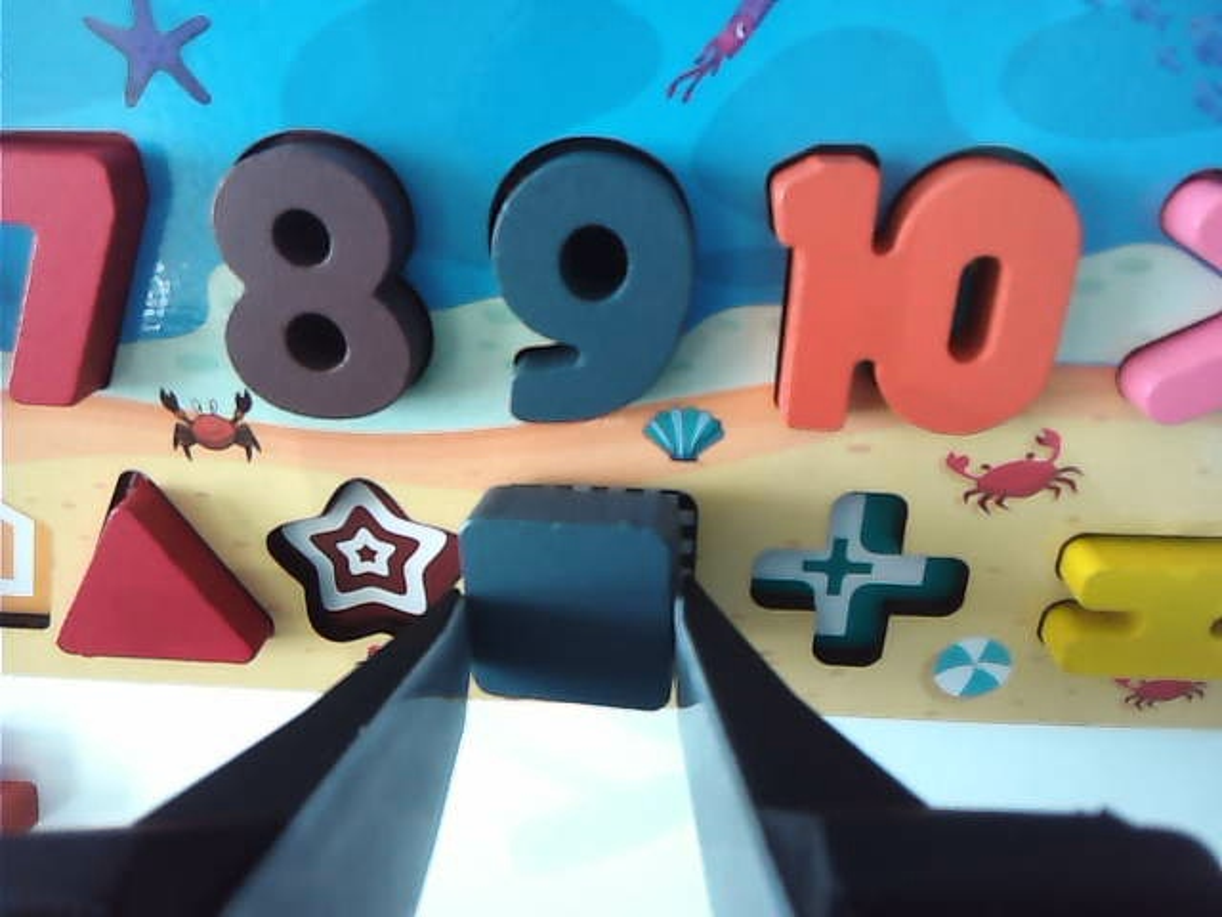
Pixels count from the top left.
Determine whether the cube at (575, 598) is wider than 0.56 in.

Yes

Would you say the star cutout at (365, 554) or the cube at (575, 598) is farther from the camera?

The star cutout

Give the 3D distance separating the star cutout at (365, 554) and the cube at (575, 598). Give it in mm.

52 mm

